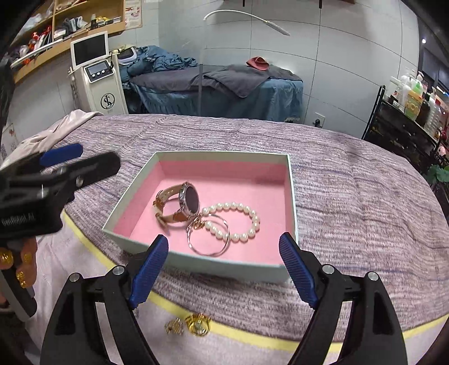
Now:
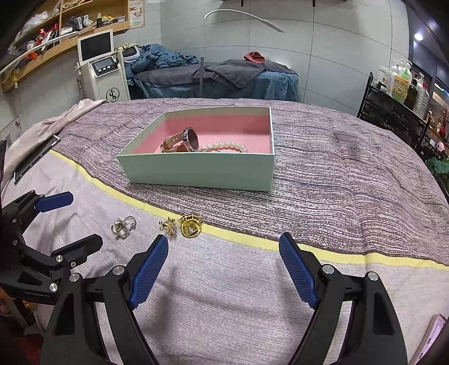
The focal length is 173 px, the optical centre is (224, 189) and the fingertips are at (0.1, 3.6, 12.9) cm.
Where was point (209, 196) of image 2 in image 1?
[216, 286]
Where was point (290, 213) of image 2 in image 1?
[303, 308]
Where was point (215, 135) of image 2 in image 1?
[219, 184]
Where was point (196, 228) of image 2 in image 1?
[204, 328]
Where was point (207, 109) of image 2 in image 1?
[210, 153]
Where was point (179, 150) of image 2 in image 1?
[176, 218]
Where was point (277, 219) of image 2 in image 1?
[289, 317]
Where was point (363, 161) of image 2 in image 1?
[383, 219]
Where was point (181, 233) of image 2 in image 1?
[188, 331]
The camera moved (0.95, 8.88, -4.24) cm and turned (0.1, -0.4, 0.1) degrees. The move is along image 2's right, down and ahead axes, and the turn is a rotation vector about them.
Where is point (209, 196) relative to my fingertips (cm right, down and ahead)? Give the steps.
Match in image 1: (216, 286)
Lens distortion: too large to triangulate
Depth: about 19.1 cm
Right of the camera = (x - centre x) * depth / focal length = (209 - 224) * 19.1 / 173 = -1.7 cm
Down from the camera = (y - centre y) * depth / focal length = (196 - 189) * 19.1 / 173 = 0.8 cm
Offset = (right, down, depth) - fingertips = (-1.7, 0.8, 19.1) - (0.1, 3.6, 12.9) = (-1.8, -2.8, 6.2) cm
Would the fingertips close on that exact spot? no
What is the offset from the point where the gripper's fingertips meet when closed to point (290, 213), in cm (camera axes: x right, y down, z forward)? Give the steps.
Match in image 1: (303, 308)
Lens distortion: too large to triangulate
Depth: about 16.2 cm
Right of the camera: about 6.6 cm
Down from the camera: about 2.4 cm
Offset = (right, down, depth) - fingertips = (6.6, 2.4, 16.2) - (0.1, 3.6, 12.9) = (6.5, -1.2, 3.3) cm
Would the fingertips close on that exact spot? no
